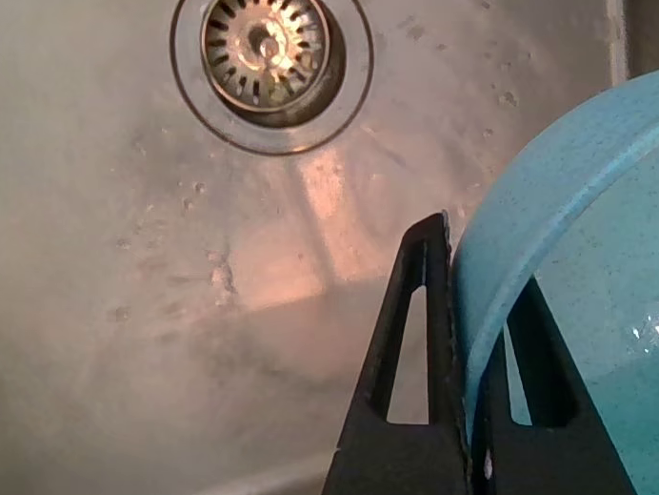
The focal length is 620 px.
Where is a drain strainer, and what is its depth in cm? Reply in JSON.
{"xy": [269, 12], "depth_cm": 33.2}
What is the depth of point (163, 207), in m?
0.332
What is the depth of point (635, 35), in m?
0.362
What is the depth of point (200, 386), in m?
0.356
